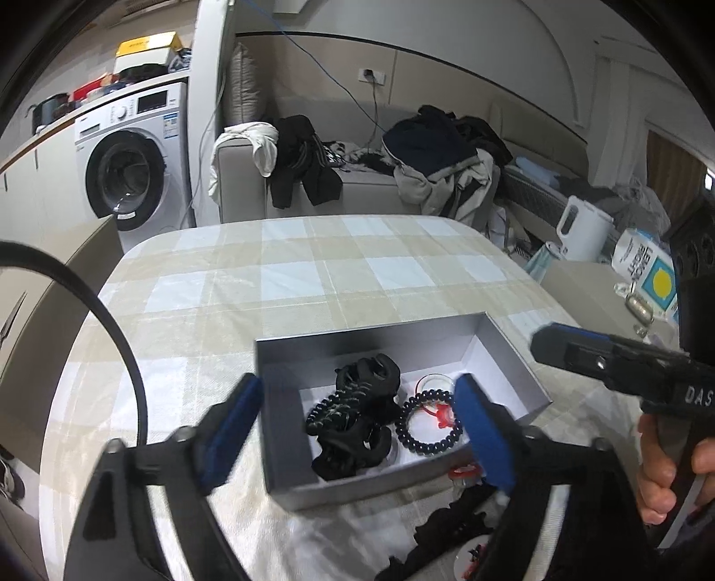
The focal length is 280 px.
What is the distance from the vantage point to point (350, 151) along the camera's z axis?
4.005ft

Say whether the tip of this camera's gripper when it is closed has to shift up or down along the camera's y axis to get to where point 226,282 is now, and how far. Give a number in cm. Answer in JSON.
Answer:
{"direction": "up", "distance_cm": 6.3}

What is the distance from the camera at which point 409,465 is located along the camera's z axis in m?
0.116

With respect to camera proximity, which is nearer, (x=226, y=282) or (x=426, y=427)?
(x=426, y=427)

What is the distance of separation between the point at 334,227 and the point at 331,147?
1.000 metres

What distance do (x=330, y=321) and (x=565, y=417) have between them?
0.891 feet

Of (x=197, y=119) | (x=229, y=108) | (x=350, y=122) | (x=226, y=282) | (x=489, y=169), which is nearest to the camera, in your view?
(x=226, y=282)

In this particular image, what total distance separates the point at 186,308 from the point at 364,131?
57.13 inches

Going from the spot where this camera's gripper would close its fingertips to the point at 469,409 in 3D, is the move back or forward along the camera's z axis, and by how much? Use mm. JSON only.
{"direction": "back", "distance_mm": 37}

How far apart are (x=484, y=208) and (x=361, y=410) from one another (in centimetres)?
147.7

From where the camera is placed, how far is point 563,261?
389 millimetres

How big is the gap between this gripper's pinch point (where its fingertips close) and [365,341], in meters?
0.067

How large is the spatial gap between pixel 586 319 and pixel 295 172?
3.404 ft

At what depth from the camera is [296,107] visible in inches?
48.83

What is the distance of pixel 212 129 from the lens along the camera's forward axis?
88.2cm

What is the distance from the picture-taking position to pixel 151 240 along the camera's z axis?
1.252 feet

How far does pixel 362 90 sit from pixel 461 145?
2.681 ft

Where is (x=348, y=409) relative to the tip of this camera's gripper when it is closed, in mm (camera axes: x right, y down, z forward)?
(-6, 31, 35)

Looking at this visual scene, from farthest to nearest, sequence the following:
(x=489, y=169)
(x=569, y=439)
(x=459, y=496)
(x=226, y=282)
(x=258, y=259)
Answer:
(x=489, y=169), (x=258, y=259), (x=226, y=282), (x=569, y=439), (x=459, y=496)

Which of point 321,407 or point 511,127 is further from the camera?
point 511,127

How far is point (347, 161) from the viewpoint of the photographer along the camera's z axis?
1193 mm

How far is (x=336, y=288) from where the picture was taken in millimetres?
327

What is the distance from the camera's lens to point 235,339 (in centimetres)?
24.7

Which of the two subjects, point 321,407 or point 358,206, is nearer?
point 321,407

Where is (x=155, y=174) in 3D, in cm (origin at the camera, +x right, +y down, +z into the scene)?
(-84.7, -54.7, 82.6)

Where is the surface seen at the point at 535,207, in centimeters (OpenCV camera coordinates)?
(126.6, -69.5, 157.1)

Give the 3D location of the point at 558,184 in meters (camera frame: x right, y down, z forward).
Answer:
(1.535, -0.919, 1.533)
